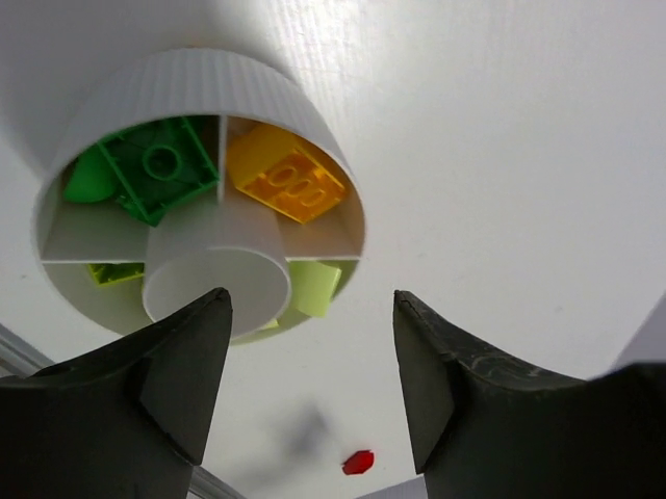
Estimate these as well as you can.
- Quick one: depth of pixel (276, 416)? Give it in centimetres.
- approx. 53.7 centimetres
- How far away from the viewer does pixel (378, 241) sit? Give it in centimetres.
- approx. 34.7 centimetres
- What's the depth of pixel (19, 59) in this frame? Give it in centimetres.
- approx. 19.8 centimetres
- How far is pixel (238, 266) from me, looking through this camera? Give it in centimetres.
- approx. 16.8 centimetres
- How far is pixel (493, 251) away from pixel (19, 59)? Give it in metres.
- approx. 0.379 metres
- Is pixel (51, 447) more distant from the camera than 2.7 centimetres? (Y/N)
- Y
